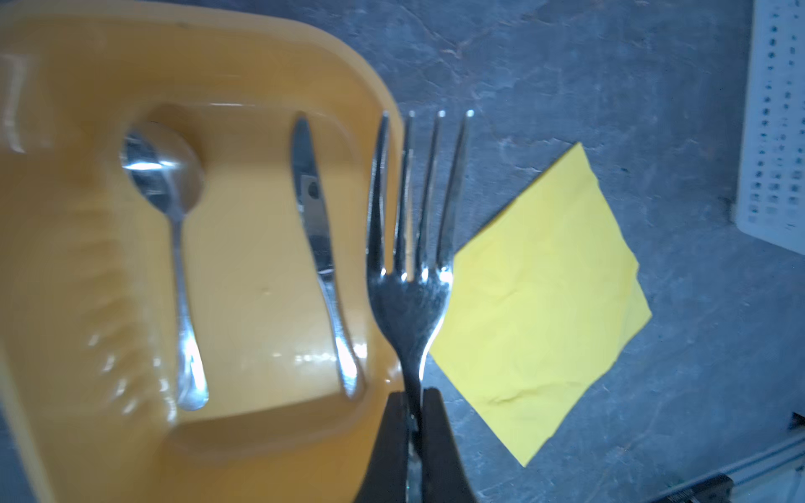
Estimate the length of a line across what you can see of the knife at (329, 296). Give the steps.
Physical size ≈ 18.4 cm
Opposite edges: (295, 126), (350, 396)
Size in pixels = √((350 − 295)² + (396 − 126)²) = 276 px
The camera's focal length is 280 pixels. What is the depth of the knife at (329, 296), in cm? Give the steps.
Depth = focal length × physical size ÷ size in pixels = 280 × 18.4 ÷ 276 = 18.7 cm
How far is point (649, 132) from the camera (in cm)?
25.2
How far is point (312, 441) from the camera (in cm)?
20.7
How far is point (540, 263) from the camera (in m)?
0.24
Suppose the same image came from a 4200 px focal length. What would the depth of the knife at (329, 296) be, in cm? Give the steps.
Depth = focal length × physical size ÷ size in pixels = 4200 × 18.4 ÷ 276 = 280.0 cm
